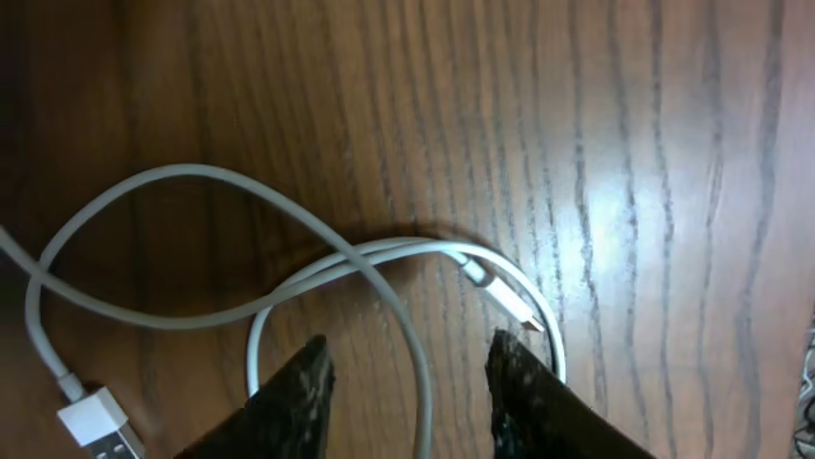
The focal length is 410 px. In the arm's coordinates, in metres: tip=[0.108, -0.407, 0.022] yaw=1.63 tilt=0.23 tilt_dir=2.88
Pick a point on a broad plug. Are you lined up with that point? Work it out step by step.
Broad plug: at (97, 421)
Spot straight below the gripper: (395, 319)
Error right in the image ≈ -0.093 m
Error up in the image ≈ -0.032 m
Image right, in the arm's axes = (cos(yaw), sin(yaw)) = (cos(1.63), sin(1.63)) = (-0.059, 0.998)
Image up, in the arm's axes = (-sin(yaw), cos(yaw)) = (-0.998, -0.059)
Move = error right × image right + error up × image up = -0.093 × (-0.059, 0.998) + (-0.032) × (-0.998, -0.059) = (0.037, -0.091) m
Target = tip + move = (0.108, -0.407) + (0.037, -0.091) = (0.145, -0.498) m
Distance to move = √(0.037² + (-0.091)²) = 0.098 m
Lined up (within 0.02 m)? 0.098 ≥ 0.02, so no
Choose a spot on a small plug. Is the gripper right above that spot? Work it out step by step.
Small plug: at (511, 304)
Spot straight below the gripper: (395, 319)
Error right in the image ≈ 0.035 m
Error up in the image ≈ 0.004 m
Image right, in the arm's axes = (cos(yaw), sin(yaw)) = (cos(1.63), sin(1.63)) = (-0.059, 0.998)
Image up, in the arm's axes = (-sin(yaw), cos(yaw)) = (-0.998, -0.059)
Move = error right × image right + error up × image up = 0.035 × (-0.059, 0.998) + 0.004 × (-0.998, -0.059) = (-0.006, 0.035) m
Target = tip + move = (0.108, -0.407) + (-0.006, 0.035) = (0.102, -0.372) m
Distance to move = √((-0.006)² + 0.035²) = 0.036 m
Lined up (within 0.02 m)? 0.036 ≥ 0.02, so no
